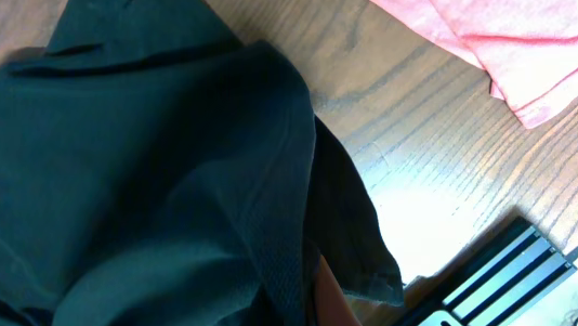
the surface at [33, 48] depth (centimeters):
30
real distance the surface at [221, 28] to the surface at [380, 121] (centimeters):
15
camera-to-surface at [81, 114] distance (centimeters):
31
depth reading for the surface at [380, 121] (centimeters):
29
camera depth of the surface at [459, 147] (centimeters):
30
